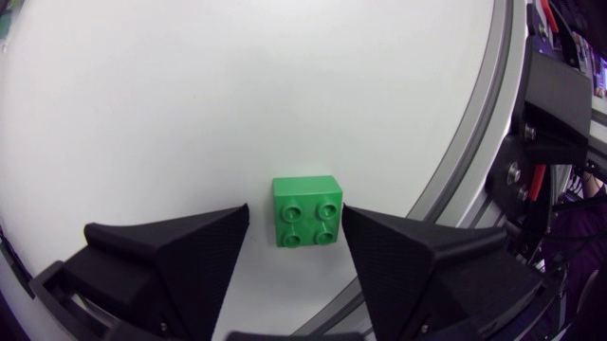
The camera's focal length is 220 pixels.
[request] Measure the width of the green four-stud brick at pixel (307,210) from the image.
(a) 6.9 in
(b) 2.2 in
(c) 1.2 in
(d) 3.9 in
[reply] c
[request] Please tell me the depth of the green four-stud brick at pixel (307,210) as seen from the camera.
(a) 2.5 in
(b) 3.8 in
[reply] b
